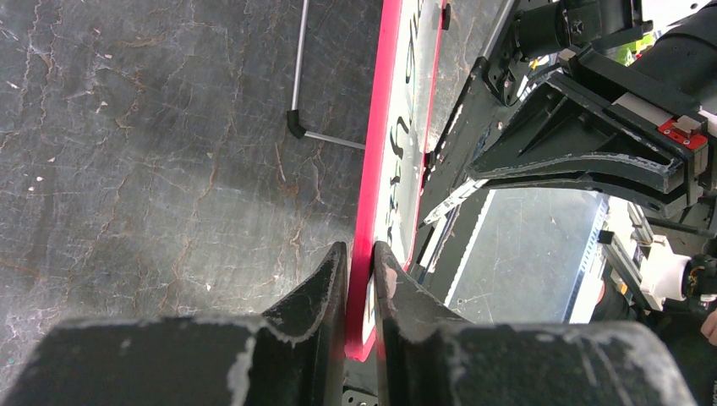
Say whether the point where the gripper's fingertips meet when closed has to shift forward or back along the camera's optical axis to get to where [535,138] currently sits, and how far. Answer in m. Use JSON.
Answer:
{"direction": "forward", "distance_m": 0.089}

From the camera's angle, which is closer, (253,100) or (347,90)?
(253,100)

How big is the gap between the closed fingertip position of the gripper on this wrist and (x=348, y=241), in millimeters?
228

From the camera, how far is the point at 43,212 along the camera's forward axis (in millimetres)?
230

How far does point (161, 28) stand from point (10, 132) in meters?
0.115

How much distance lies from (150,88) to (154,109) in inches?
0.58

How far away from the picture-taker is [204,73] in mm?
279

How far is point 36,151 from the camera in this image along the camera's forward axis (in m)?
0.225

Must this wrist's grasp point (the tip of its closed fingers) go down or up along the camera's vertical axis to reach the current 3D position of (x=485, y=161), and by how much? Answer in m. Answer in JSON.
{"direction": "up", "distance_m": 0.049}

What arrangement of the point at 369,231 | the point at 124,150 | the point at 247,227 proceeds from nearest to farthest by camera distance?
1. the point at 369,231
2. the point at 124,150
3. the point at 247,227

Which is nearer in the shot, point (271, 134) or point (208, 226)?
point (208, 226)

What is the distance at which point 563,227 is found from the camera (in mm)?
659

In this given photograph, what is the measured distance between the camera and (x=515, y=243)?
56.4cm

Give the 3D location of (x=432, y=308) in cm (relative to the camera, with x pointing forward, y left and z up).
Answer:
(8.3, -1.6, -2.4)

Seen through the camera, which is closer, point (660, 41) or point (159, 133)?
point (660, 41)

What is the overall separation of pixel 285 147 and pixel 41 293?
0.649ft

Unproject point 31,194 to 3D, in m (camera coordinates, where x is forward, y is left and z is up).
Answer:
(0.226, 0.207, 0.006)

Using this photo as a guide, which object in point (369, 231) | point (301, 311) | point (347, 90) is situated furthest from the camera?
point (347, 90)

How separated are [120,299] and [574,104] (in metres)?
0.333

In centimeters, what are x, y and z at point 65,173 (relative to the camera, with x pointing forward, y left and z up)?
(23.4, 19.4, 2.0)

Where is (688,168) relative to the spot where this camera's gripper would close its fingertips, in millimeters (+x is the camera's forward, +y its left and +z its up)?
(33, -166, 36)

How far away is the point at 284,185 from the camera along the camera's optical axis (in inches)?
12.88

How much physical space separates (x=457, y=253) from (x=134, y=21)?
411 mm

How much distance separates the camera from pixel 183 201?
0.278 metres

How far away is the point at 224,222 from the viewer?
29.8cm

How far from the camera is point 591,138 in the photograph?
0.719ft

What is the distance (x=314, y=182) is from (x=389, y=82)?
0.228 metres
